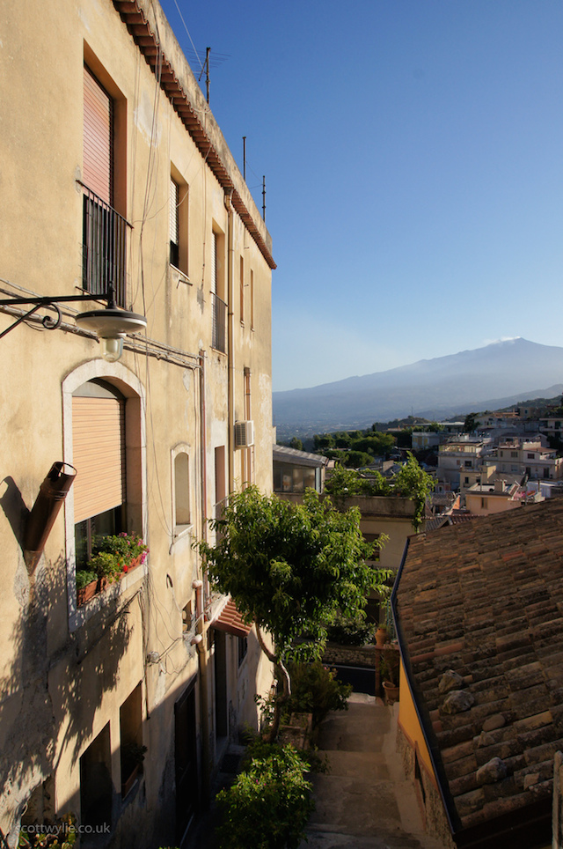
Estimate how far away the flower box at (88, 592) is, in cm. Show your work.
Endpoints: (97, 578), (78, 606)
True size ~ 34.1 cm
Size in the image = sqrt((97 - 78)**2 + (606 - 578)**2) = 34 px
Focal length ~ 490 px
Distance from the camera = focal length * true size / size in the image = 490 * 34.1 / 34 = 491.4 cm
